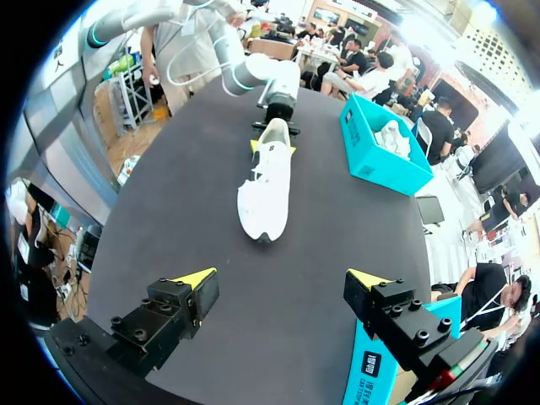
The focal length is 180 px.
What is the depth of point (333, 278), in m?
0.359
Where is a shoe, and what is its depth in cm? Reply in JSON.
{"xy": [263, 194], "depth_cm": 33.5}
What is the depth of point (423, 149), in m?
1.467
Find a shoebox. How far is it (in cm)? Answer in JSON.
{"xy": [372, 164], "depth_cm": 46.8}
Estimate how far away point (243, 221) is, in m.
0.340
